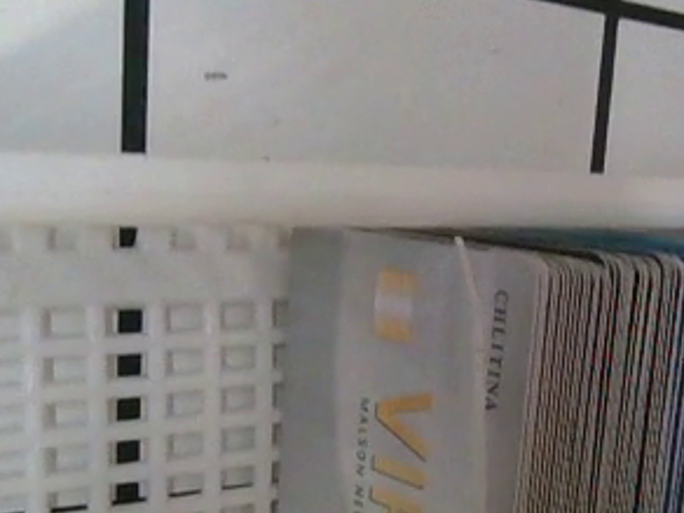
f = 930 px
estimated 3D distance, the point at x=617, y=502 to the point at x=132, y=464	82 millimetres
estimated 3D distance, the point at x=598, y=448 to the point at x=598, y=15	105 millimetres
estimated 3D distance, the point at x=233, y=385 to the point at x=282, y=52	59 millimetres
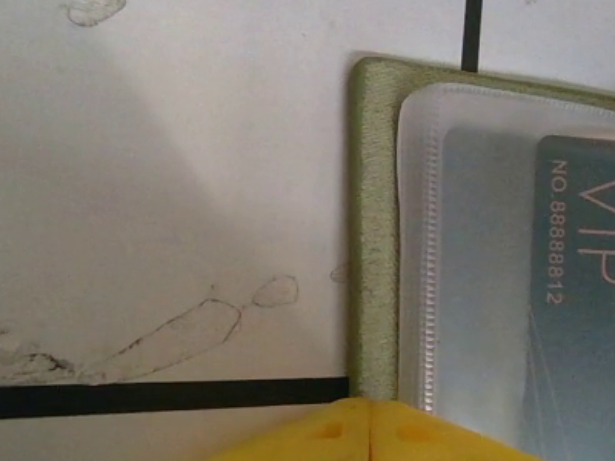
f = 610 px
estimated 3D distance, the point at x=520, y=415 to the point at x=9, y=451	73 millimetres
estimated 3D distance, the point at x=563, y=237 to the point at x=219, y=364	59 millimetres
estimated 3D distance, the point at x=332, y=235 to the point at x=369, y=131	17 millimetres
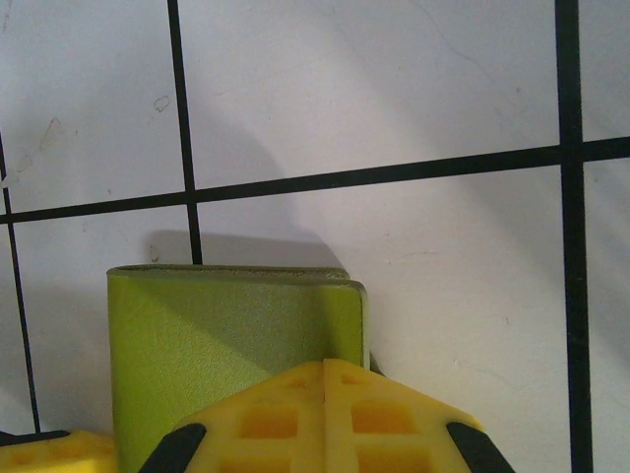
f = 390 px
estimated 3D distance, the point at x=468, y=204 to the point at x=460, y=81	27 millimetres
estimated 3D distance, the point at x=392, y=189 to the point at x=341, y=261	23 millimetres
estimated 3D distance, the point at x=407, y=368 to the point at x=37, y=137	158 millimetres
